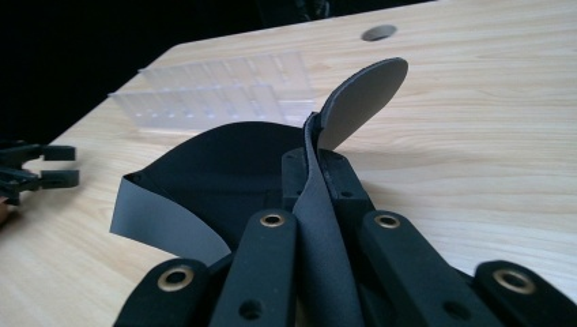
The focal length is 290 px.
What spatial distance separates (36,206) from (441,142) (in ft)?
1.67

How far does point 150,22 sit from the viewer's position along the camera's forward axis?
1185mm

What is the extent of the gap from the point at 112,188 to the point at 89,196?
36 mm

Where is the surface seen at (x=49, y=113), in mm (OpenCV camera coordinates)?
(-748, -159, 924)

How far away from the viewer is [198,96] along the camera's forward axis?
1.102 feet

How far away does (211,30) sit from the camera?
1.42m

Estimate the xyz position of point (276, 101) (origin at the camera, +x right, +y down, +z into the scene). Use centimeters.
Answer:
(-0.8, -6.0, 28.6)

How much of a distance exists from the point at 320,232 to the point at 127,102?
0.43 metres

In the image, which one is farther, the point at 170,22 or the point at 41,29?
the point at 170,22

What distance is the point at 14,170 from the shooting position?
358 mm

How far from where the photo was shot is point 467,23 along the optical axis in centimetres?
36.3

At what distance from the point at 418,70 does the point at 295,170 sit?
11.53 inches

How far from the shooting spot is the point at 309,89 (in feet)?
1.11

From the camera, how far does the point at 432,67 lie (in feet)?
1.06

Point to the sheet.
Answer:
(225,169)

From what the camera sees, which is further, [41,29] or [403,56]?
[41,29]

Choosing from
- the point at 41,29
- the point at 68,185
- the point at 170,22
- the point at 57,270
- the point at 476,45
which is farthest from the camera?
the point at 170,22

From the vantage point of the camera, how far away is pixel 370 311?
0.06m
